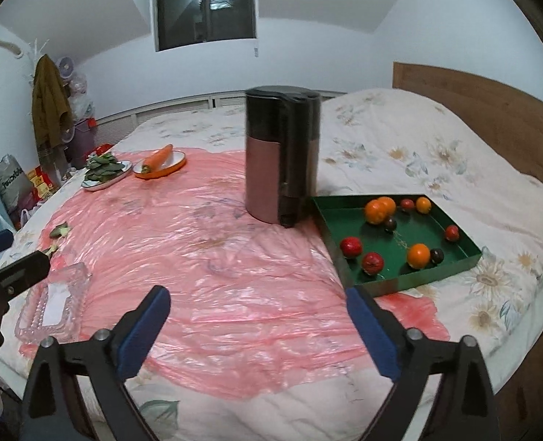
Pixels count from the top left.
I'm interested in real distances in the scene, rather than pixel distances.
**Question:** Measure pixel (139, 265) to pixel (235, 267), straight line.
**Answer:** 15.1 cm.

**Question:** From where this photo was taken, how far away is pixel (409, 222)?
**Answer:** 40.3 cm.

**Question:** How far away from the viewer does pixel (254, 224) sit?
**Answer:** 40.4 cm.

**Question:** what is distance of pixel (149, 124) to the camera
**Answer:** 118.9 cm.

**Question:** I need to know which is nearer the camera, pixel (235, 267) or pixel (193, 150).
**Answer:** Pixel (235, 267).

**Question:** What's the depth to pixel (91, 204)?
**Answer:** 44.3 cm.

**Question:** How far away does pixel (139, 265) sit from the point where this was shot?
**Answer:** 29.6 cm.

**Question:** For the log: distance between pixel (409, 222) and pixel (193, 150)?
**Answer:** 66.4 cm.

